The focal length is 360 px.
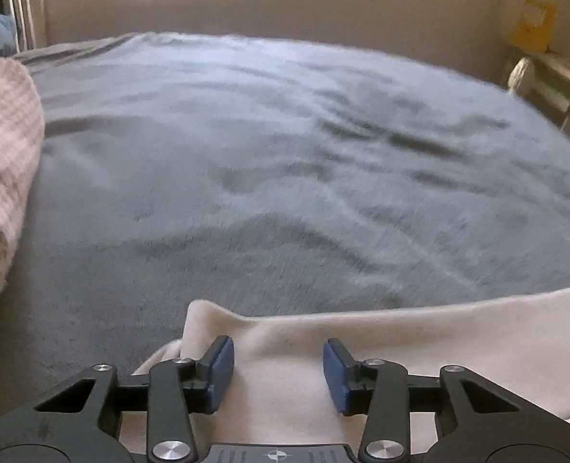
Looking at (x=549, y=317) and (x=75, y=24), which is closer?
(x=549, y=317)

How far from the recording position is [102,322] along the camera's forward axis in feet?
0.62

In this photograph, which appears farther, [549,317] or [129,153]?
[129,153]

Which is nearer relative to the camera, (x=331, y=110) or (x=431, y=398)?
(x=431, y=398)

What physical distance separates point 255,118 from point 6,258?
1.035 ft

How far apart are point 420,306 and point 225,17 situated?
4.885 ft

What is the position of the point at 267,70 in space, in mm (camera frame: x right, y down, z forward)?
(-29, -277, 575)

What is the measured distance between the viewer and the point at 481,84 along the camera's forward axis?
86.8 cm

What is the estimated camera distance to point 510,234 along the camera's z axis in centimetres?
32.1

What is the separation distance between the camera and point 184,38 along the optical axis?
2.370 ft

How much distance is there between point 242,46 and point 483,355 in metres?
0.73

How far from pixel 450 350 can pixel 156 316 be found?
0.547 feet

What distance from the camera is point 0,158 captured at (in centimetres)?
18.8

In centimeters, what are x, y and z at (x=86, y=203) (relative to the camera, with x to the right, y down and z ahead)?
(-16.3, -2.6, 26.5)

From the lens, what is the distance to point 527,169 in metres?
0.47

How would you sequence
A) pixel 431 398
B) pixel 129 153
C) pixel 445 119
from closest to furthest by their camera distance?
pixel 431 398
pixel 129 153
pixel 445 119

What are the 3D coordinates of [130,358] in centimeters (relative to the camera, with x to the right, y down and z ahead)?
(-8.5, 6.8, 17.6)

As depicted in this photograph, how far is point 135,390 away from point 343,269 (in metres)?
0.18

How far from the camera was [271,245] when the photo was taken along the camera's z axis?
254 mm

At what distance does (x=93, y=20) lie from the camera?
1199 millimetres

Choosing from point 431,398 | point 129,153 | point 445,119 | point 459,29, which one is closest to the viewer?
point 431,398

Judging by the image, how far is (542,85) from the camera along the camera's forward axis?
1.27 m

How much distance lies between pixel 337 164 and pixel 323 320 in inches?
8.62
